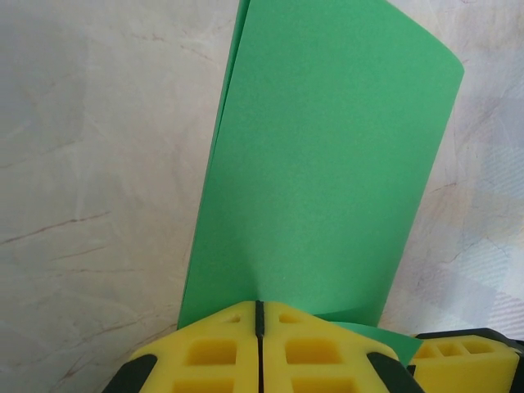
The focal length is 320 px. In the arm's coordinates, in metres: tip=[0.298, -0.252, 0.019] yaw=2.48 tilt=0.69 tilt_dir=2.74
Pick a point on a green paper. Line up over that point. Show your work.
Green paper: at (341, 89)
Going straight down, the gripper lands at: (254, 315)
Offset right in the picture ≈ 0.029 m
Offset up in the picture ≈ 0.063 m
Picture right, in the arm's axes = (cos(yaw), sin(yaw)) = (cos(2.48), sin(2.48)) = (-0.789, 0.614)
Picture up, in the arm's axes = (-sin(yaw), cos(yaw)) = (-0.614, -0.789)
Move = offset right * picture right + offset up * picture up = 0.029 * (-0.789, 0.614) + 0.063 * (-0.614, -0.789) = (-0.062, -0.032) m
Goal = tip + move = (0.298, -0.252) + (-0.062, -0.032) = (0.236, -0.284) m
Length of the move = sqrt((-0.062)^2 + (-0.032)^2) = 0.070 m
Already lined up (within 0.02 m)? 0.070 >= 0.02, so no
